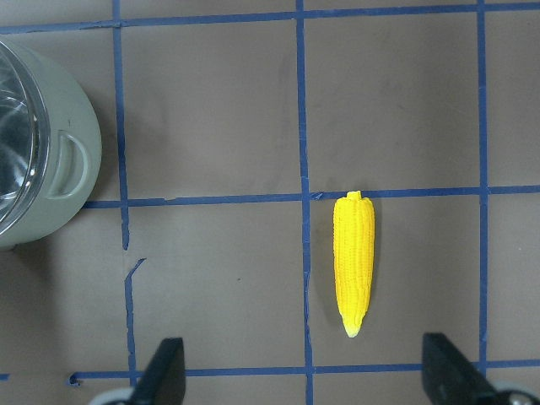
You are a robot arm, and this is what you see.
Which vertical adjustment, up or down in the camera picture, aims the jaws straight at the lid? Up
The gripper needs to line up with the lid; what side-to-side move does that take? Left 266 mm
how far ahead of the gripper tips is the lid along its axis 246 mm
